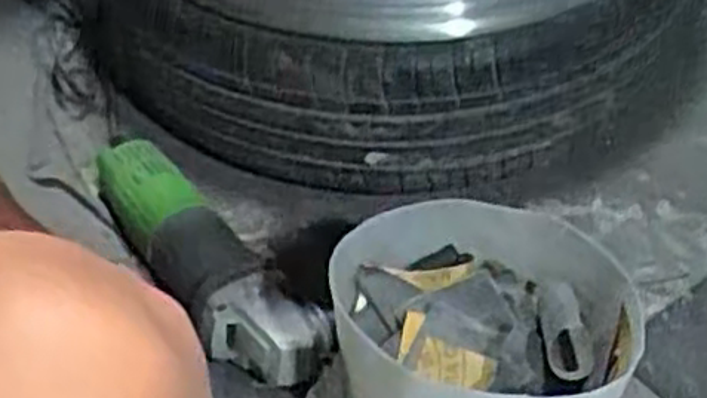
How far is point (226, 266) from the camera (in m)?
0.719
